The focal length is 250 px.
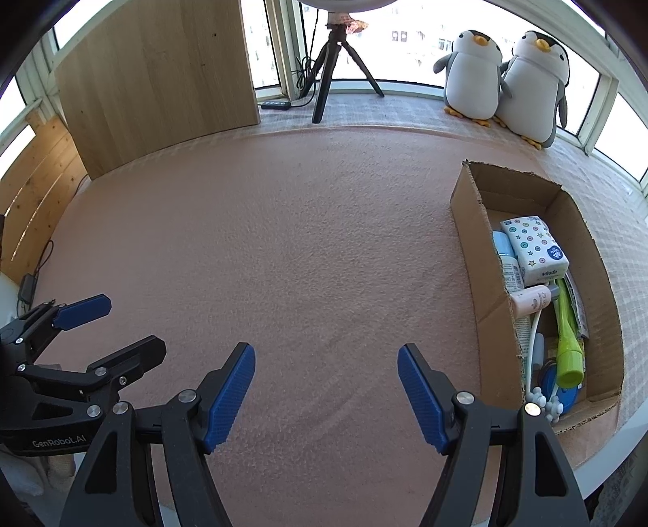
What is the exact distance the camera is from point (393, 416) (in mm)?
171

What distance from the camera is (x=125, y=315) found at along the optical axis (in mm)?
230

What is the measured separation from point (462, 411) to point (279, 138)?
41.5cm

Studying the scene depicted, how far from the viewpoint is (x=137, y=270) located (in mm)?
258

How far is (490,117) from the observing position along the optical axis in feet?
1.158

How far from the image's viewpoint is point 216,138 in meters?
0.388

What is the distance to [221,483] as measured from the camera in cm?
14.9

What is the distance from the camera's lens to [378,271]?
0.754ft

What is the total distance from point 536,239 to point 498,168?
3.50 inches

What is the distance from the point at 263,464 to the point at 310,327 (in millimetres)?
126

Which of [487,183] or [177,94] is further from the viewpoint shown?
[177,94]

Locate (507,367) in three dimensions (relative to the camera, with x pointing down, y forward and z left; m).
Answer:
(0.060, 0.132, -0.126)

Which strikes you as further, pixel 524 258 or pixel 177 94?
pixel 177 94

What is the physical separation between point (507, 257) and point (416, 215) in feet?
0.365

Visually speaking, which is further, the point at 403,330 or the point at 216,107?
the point at 216,107

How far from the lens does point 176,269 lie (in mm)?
252

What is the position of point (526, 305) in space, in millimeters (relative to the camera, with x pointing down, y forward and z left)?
(18, 145, -154)

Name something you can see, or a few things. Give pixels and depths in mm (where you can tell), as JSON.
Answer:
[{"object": "green tube", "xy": [567, 345]}, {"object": "black cable", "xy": [30, 280]}, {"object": "pale blue bottle", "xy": [504, 249], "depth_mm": 188}, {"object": "black tripod", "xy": [326, 78], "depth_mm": 321}, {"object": "tissue pack", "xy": [535, 247], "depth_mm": 172}, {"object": "small pink bottle", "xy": [533, 300], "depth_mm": 146}]
